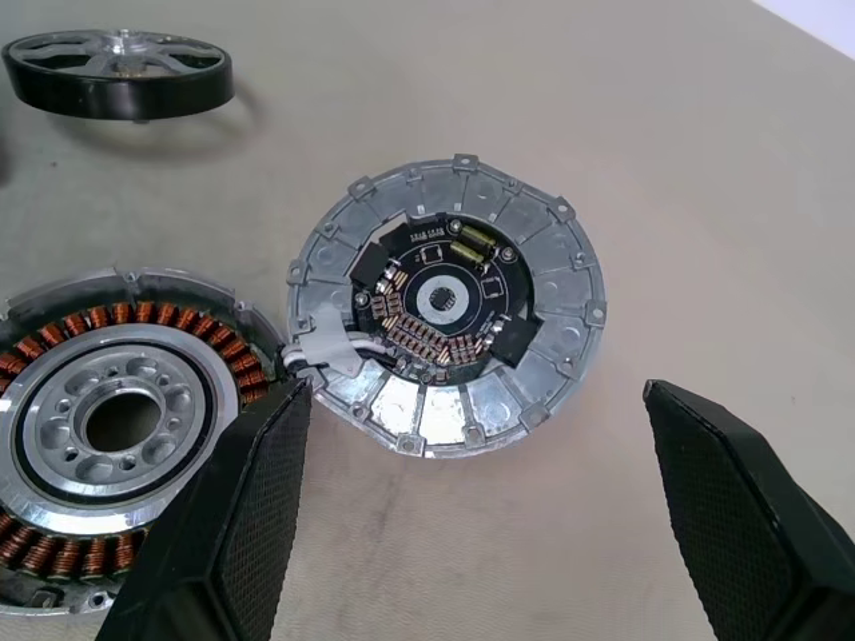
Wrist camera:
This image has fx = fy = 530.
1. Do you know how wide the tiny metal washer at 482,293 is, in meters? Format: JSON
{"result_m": 0.090}
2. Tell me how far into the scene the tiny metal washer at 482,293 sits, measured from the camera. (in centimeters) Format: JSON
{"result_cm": 15.6}
